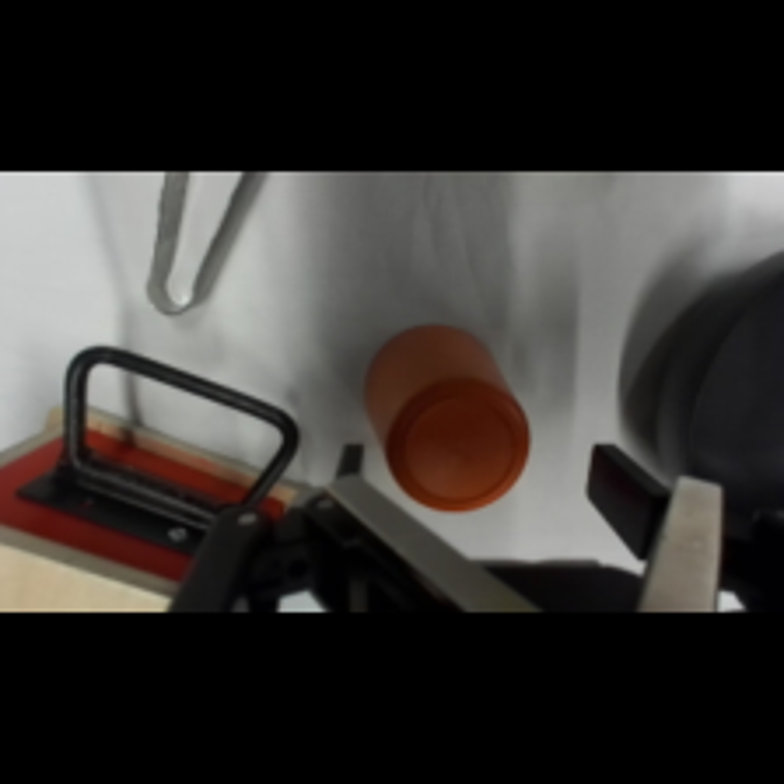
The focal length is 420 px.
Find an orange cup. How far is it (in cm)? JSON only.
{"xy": [453, 435], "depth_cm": 16.7}
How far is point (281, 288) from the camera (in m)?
0.226
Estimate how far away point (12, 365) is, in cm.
23.1
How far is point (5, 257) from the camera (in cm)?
21.7
